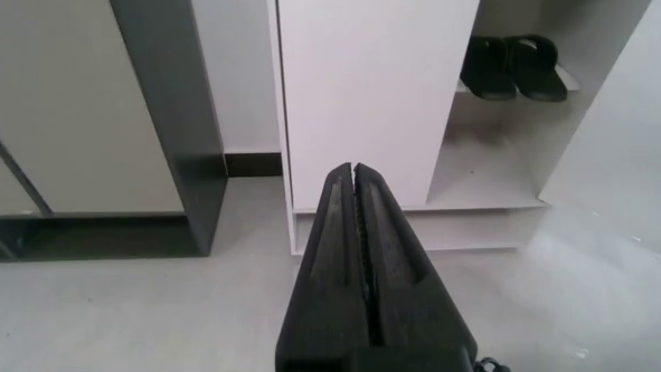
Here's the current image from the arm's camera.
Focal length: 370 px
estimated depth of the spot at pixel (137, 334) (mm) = 564
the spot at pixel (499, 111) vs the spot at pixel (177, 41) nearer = spot at pixel (177, 41)
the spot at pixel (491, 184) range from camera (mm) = 642
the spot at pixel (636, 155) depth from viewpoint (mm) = 493
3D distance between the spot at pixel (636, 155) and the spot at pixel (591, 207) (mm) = 102
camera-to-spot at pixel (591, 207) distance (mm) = 563
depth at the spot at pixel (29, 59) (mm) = 408
